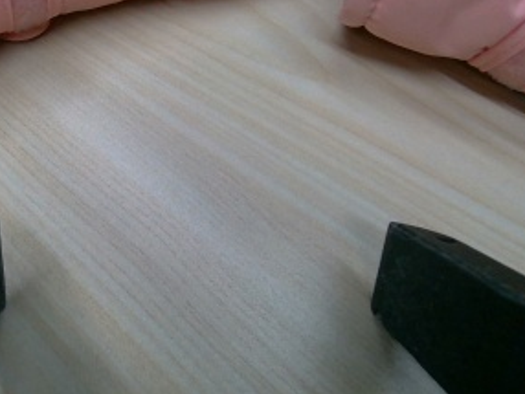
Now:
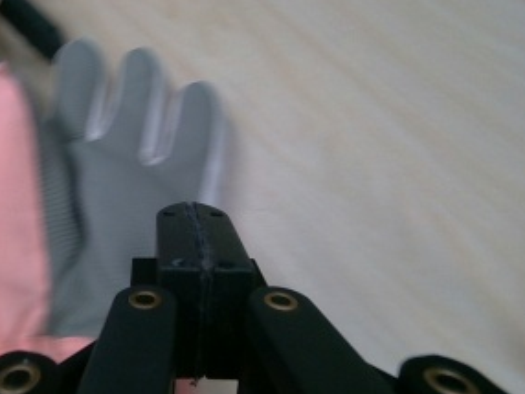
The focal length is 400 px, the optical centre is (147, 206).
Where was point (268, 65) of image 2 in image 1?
out of view
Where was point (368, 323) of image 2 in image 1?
[157, 66]
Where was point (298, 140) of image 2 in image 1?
out of view
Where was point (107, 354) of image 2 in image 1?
on the gripper
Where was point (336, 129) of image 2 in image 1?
out of view
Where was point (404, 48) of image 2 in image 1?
out of view
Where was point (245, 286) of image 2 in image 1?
on the gripper
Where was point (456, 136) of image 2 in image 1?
out of view
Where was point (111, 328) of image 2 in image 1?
on the gripper
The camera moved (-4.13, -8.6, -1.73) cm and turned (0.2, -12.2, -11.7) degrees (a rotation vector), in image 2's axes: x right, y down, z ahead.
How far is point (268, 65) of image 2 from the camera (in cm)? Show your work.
Same point in image 1: out of view, so can't triangulate
Estimated depth ≈ 21.2 cm
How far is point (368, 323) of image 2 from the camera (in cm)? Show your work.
Same point in image 1: (157, 66)
Lens distortion: small
Without the rotation = (157, 66) rotated by (-0.2, 12.2, 11.7) degrees = (273, 76)
Parallax in y = 76 − 323 = -247 px
Pixels from centre = 76 − 206 = -130 px
Depth = (focal length × move down − pixels from centre × move ahead) / parallax = (400 × (-8.6) − (-130) × (-1.73)) / (-247) = (-3440 − 224.9) / (-247) = -3664.9 / (-247) = 14.8 cm
